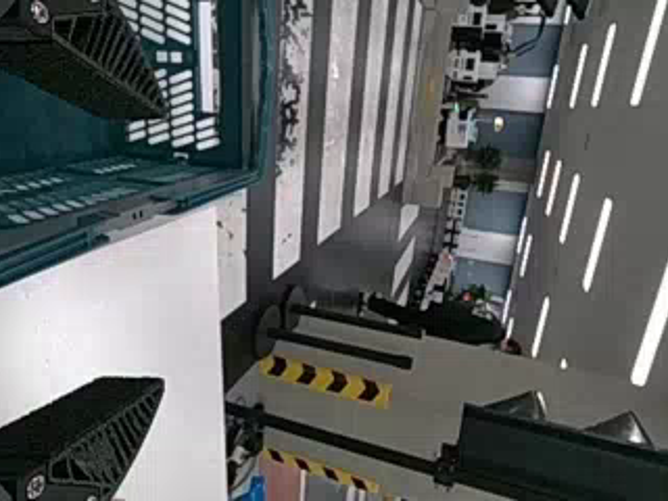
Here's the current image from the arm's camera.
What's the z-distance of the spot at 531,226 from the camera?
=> 12.1m.
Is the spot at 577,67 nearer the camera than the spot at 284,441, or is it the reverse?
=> The spot at 284,441.
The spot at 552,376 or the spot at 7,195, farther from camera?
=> The spot at 552,376.
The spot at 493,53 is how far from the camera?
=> 8.8m.
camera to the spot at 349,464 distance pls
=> 2.7m.
